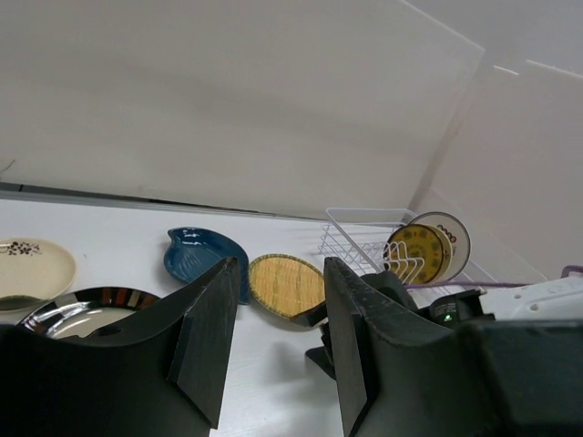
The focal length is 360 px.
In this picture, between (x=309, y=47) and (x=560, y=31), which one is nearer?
(x=309, y=47)

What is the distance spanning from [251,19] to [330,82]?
22.4 centimetres

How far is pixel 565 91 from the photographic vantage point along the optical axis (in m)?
0.797

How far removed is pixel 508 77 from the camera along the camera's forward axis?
0.912 metres

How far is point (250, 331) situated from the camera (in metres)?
0.577

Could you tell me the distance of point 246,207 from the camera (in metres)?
0.916

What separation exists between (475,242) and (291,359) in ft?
2.213

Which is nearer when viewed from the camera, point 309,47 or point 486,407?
point 486,407

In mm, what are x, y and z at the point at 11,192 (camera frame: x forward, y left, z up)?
(656, 527, 58)

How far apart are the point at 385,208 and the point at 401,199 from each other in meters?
0.064

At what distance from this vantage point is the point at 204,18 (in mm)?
637

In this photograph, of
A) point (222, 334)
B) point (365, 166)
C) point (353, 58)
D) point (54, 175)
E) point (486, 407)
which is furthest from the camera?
point (365, 166)

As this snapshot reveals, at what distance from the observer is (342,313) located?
95 mm

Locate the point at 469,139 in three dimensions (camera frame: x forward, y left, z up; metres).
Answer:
(1.004, -0.498, 0.238)

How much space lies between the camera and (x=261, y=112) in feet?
2.579

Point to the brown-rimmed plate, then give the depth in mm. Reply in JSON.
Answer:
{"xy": [82, 305], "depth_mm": 491}

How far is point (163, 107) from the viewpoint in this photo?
0.699 m

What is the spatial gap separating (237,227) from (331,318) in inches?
28.09
